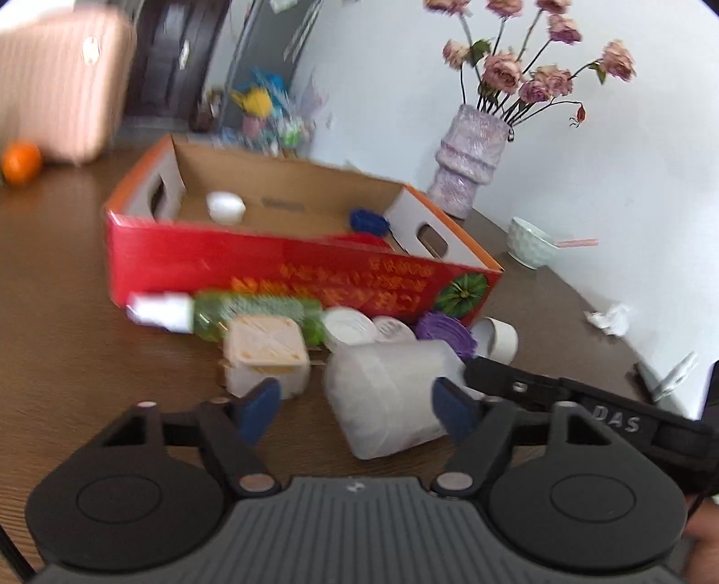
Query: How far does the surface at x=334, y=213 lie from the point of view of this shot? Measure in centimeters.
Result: Approximately 45.4 cm
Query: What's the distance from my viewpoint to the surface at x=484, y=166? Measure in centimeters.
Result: Approximately 63.7 cm
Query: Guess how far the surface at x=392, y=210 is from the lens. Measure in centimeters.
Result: Approximately 47.9 cm
